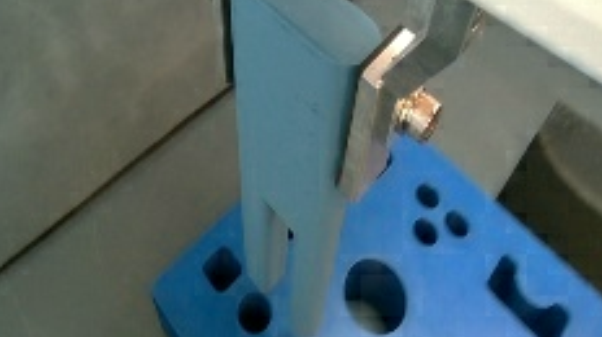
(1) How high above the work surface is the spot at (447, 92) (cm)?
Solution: About 0.0 centimeters.
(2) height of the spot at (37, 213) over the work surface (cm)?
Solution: About 1.7 centimeters.
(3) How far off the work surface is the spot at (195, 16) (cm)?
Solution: About 5.4 centimeters.
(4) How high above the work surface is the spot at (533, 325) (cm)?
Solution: About 2.8 centimeters.
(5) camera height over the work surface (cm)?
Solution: About 29.8 centimeters.
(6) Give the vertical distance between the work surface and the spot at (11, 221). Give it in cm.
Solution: About 2.2 centimeters.
